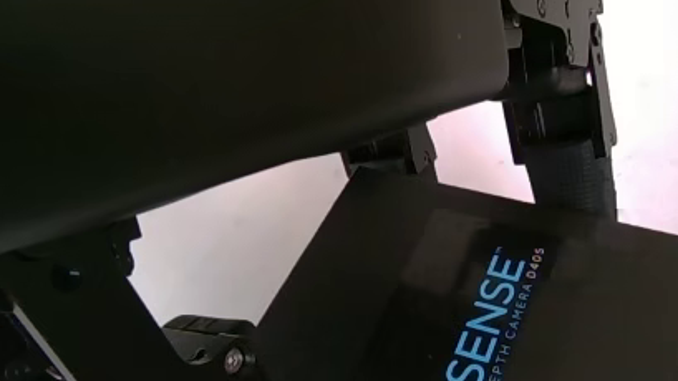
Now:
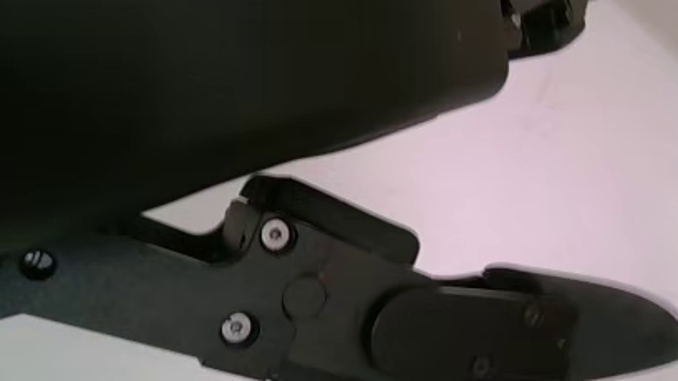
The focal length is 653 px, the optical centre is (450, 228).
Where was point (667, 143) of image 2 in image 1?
out of view
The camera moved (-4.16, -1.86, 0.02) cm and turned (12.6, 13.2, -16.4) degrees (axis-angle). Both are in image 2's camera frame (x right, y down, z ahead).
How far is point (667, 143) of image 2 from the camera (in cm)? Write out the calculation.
Same point in image 1: out of view, so can't triangulate
Estimated depth ≈ 41.6 cm
